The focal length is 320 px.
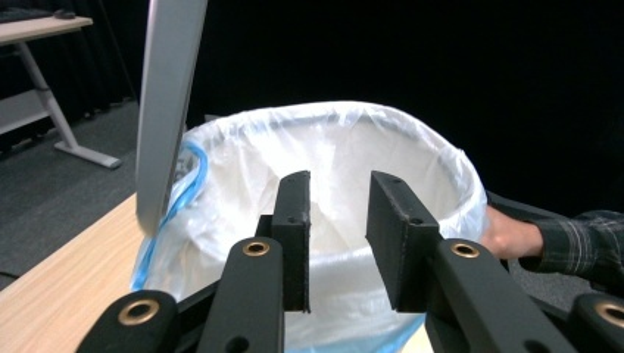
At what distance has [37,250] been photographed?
4.331ft

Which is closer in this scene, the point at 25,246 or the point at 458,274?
the point at 458,274

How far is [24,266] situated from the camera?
49.44 inches

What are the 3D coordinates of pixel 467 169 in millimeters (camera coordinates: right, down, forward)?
(111, -4, 224)

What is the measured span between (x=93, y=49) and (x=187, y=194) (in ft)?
8.666

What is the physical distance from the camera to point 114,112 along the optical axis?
2384 mm

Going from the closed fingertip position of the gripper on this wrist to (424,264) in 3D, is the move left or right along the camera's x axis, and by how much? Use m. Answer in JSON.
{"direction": "right", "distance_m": 0.018}

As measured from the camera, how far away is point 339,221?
0.321 metres

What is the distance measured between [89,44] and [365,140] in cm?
259.6

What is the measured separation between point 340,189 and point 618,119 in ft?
3.471

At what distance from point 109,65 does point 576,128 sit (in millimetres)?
2745

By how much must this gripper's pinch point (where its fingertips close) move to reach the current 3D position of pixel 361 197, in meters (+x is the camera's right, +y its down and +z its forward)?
(0.040, 0.015, 0.209)

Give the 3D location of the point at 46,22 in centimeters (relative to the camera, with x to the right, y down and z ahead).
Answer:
(-112.7, -65.4, 135.0)

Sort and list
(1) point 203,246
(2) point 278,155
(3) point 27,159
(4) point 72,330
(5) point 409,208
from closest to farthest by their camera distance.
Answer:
(5) point 409,208
(1) point 203,246
(2) point 278,155
(4) point 72,330
(3) point 27,159

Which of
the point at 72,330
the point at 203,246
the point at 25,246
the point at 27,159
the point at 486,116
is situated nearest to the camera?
the point at 203,246

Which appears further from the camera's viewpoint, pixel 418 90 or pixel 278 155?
pixel 418 90

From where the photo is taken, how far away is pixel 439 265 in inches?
2.74

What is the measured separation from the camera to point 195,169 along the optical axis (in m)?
0.207

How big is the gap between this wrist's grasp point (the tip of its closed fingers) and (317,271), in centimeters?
6.5

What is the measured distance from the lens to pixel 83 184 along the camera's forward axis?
168.5 centimetres

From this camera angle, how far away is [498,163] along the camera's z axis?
1107 mm

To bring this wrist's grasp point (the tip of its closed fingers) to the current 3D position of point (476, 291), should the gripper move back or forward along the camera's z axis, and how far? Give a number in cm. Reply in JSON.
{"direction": "back", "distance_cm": 5.5}

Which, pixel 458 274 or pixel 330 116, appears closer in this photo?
pixel 458 274

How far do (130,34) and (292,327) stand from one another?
1498 mm

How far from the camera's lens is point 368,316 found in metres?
0.171

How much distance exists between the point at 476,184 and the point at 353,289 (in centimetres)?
10.8

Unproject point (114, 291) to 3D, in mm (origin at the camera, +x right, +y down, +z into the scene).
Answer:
(-257, 152, 414)
